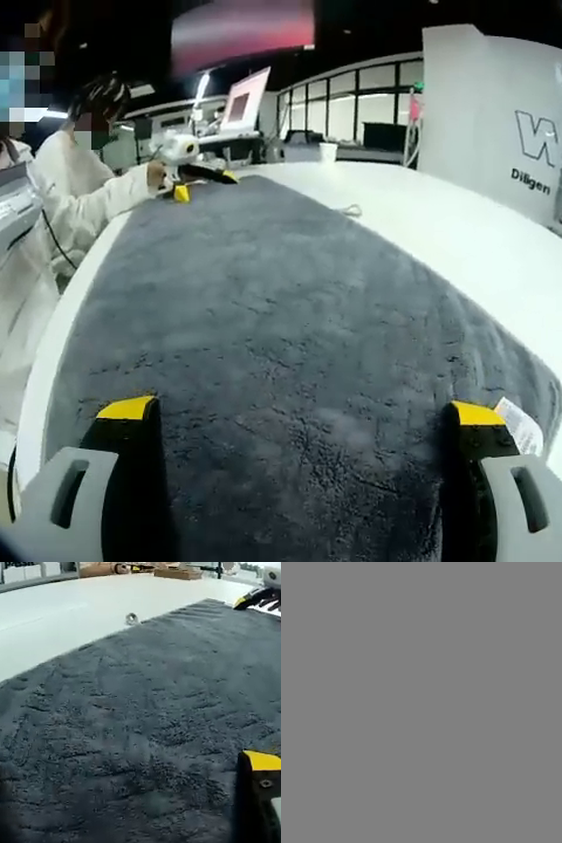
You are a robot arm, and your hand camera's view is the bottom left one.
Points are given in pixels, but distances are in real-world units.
**Question:** Can you measure the spot at pixel 124,648 to the spot at pixel 27,580? No need to be exact.
**Answer:** Approximately 2258 millimetres.

**Question:** Need to know if the spot at pixel 241,661 is further from the camera than the spot at pixel 153,599. Answer yes or no.
**Answer:** no

**Question:** Need to know the nearer one: the spot at pixel 124,648 or the spot at pixel 184,615.
**Answer:** That would be the spot at pixel 124,648.

**Question:** Order the spot at pixel 41,794 and the spot at pixel 248,671 by distance to the camera: which is closest?
**Answer:** The spot at pixel 41,794, it seems.

**Question:** What's the camera depth reading for the spot at pixel 27,580? No need to be exact.
**Answer:** Looks like 1755 millimetres.

**Question:** what is distance between the spot at pixel 184,615 and the spot at pixel 41,794
No need to be exact.
**Answer:** Looks like 386 millimetres.

